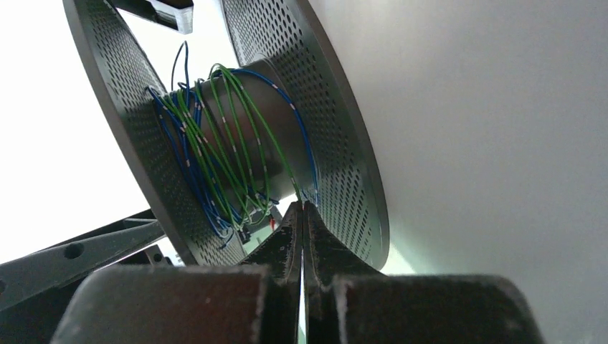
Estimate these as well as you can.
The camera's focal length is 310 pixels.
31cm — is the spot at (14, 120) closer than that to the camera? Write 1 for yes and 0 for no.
0
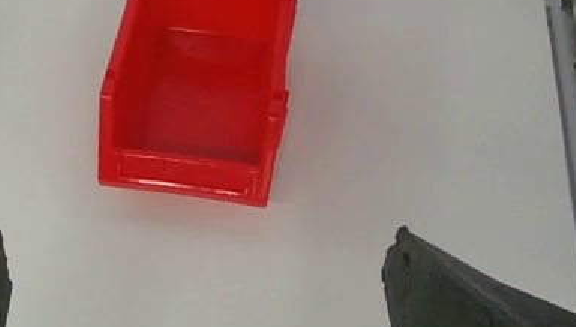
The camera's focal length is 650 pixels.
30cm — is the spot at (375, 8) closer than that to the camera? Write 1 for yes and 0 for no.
0
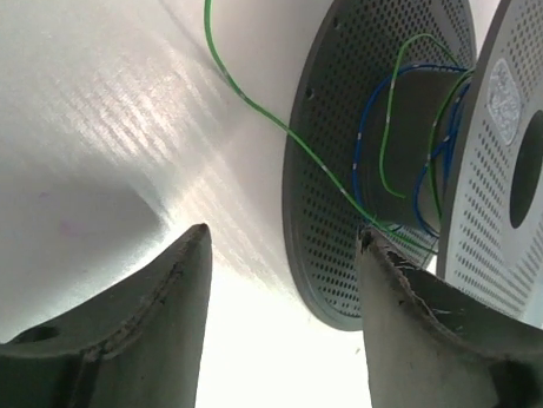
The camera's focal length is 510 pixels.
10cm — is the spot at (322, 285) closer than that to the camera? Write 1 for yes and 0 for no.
0
